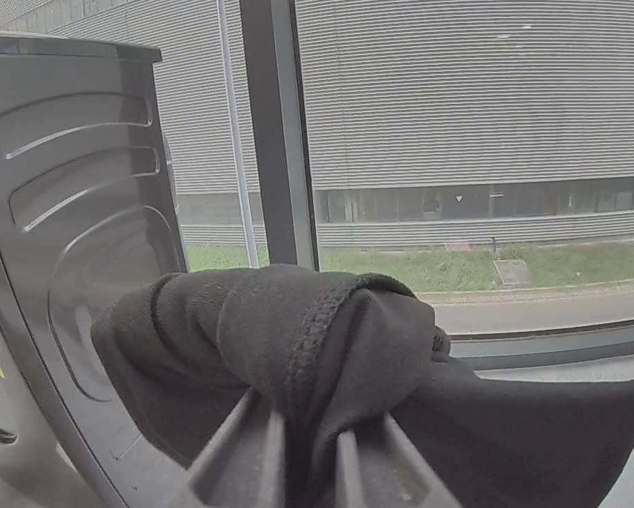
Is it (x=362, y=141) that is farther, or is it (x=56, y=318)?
(x=362, y=141)

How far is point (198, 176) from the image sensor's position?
86.9cm

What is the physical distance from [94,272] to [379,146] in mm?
608

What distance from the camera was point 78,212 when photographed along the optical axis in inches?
16.27

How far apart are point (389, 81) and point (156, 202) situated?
0.527 meters

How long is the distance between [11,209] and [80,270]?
130mm

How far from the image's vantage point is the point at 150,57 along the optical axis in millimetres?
521

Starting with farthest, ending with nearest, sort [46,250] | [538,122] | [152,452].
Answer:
[538,122], [152,452], [46,250]

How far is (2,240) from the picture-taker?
0.304 meters

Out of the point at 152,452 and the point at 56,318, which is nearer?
the point at 56,318

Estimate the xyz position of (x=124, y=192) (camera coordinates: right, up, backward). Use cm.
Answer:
(-29.2, 8.5, -50.1)

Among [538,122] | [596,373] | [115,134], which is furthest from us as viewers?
[596,373]

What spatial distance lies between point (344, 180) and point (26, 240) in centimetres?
64.0

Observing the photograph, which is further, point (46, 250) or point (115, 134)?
point (115, 134)

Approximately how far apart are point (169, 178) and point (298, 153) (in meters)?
0.288

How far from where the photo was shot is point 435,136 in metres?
0.737

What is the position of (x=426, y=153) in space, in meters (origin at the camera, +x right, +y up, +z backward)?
(0.243, 0.215, -0.758)

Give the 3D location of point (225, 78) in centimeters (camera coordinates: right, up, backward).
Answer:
(-21.0, 39.4, -73.7)

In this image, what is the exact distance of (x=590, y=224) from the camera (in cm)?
76.9

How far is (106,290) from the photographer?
18.65 inches

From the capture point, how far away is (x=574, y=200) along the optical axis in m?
0.749

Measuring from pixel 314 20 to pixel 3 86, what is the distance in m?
0.604

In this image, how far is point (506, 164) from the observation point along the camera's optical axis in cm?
73.9
